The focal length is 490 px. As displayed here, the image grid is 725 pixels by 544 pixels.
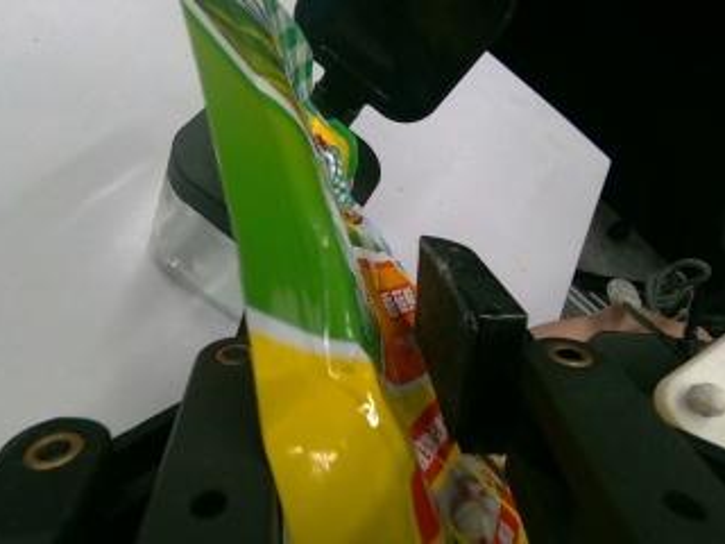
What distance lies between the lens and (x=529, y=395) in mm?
75

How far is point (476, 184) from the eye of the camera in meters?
0.370

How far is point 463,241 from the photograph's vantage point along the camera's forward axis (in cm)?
34.1

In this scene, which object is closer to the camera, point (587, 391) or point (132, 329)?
point (587, 391)

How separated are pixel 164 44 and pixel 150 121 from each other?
0.200 feet

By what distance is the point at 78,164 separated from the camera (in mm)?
235

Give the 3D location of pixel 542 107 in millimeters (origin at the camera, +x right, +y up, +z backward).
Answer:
(159, 146, -450)

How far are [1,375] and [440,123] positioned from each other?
32.0cm

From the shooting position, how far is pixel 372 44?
20.1 centimetres

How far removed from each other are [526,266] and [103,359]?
0.918 ft

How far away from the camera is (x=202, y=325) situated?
0.770 ft

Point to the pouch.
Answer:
(306, 295)

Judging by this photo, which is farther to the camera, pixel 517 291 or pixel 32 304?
pixel 517 291

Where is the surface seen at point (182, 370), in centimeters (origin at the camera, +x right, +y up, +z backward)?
(-8.4, -4.6, -22.2)

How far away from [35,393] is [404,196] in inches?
9.35

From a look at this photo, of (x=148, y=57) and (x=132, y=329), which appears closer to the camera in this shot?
(x=132, y=329)

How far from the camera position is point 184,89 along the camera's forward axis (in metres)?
0.284

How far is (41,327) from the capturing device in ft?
0.657
